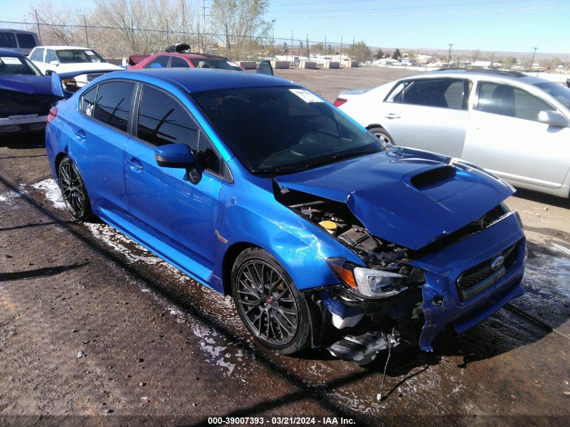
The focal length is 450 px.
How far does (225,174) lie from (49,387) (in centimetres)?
168

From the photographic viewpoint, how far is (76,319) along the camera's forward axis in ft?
10.9

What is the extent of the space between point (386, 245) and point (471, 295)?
0.57 metres

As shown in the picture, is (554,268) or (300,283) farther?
(554,268)

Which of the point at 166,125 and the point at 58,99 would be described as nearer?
the point at 166,125

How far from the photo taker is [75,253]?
14.1 feet

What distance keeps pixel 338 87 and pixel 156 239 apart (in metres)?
19.2

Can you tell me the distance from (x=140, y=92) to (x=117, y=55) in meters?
31.3

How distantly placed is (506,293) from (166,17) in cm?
3657

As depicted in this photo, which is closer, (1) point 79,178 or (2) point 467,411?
(2) point 467,411

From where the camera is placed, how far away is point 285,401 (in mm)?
2609

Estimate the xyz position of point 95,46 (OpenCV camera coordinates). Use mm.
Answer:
(-13380, -11832, 31975)

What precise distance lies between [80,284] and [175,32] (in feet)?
100

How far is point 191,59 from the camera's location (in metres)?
11.2

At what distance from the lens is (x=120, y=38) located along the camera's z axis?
3166 cm

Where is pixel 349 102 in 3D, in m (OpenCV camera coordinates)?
(1.08, -1.85, 7.56)

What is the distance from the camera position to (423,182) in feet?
10.1

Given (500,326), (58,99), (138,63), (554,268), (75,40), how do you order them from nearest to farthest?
(500,326) → (554,268) → (58,99) → (138,63) → (75,40)

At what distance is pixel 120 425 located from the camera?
2.41 m

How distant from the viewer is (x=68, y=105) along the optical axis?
16.3 feet

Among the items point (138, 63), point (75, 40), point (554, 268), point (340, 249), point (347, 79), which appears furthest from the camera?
point (75, 40)

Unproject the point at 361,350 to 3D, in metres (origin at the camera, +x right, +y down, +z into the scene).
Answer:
(0.44, 0.79, 2.62)

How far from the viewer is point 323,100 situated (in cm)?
439
